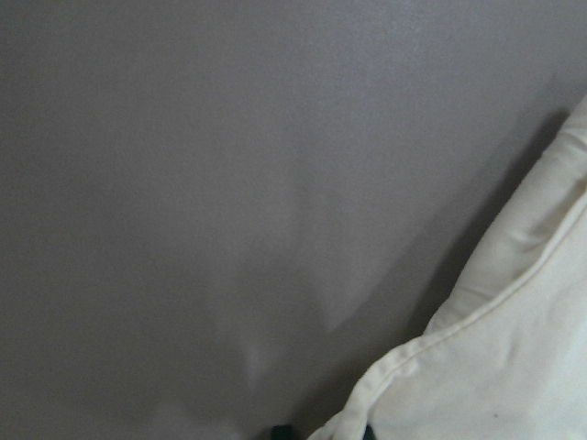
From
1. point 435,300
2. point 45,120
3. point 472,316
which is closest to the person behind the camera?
point 45,120

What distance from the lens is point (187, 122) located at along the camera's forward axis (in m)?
0.142

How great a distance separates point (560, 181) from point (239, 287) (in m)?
0.128

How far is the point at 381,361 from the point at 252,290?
5.1 cm

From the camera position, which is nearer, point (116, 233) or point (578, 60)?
point (116, 233)

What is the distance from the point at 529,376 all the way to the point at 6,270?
17.7 centimetres

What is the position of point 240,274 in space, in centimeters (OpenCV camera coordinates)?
(-1.8, 1.8, 14.8)

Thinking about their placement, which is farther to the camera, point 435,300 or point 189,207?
point 435,300

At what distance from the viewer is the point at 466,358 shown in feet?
0.495

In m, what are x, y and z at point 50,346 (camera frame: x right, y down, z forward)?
(-0.074, 0.038, 0.130)

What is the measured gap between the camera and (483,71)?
0.178 meters

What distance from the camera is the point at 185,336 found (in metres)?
0.142

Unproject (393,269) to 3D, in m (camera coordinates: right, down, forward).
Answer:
(0.039, 0.018, 0.166)

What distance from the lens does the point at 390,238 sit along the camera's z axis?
16.5cm

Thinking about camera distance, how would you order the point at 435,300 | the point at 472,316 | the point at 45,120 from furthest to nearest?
1. the point at 435,300
2. the point at 472,316
3. the point at 45,120

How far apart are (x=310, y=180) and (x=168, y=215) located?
0.169 ft

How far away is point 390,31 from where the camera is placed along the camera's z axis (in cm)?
16.4

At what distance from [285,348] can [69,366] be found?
0.229ft

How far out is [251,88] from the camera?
149 millimetres

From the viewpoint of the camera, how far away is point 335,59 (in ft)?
0.518

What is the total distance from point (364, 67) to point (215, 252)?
0.089 metres

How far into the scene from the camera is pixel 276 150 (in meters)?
0.152

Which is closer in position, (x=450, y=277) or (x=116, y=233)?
(x=116, y=233)
